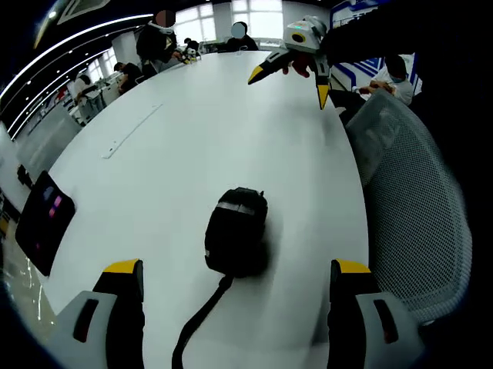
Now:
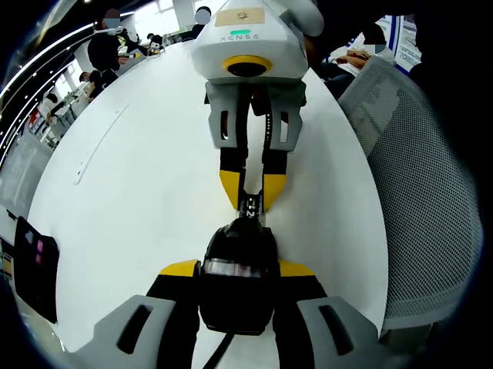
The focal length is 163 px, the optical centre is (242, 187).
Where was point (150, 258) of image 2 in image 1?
[168, 221]
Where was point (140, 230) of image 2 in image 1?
[164, 199]
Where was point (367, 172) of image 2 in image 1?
[359, 187]
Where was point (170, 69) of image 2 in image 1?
[207, 77]
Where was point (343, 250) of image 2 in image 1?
[326, 242]
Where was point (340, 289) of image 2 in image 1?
[320, 275]
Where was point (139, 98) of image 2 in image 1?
[177, 98]
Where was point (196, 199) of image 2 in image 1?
[216, 183]
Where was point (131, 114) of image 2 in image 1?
[168, 110]
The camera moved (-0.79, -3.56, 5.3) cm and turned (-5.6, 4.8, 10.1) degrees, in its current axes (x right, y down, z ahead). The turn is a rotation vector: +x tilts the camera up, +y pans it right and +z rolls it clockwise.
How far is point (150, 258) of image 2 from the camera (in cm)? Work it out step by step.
Same point in image 1: (168, 221)
Lens distortion: too large to triangulate
Depth ≈ 15.8 cm
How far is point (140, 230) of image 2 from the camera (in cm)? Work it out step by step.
Same point in image 1: (164, 199)
Lens distortion: too large to triangulate
Depth ≈ 17.7 cm
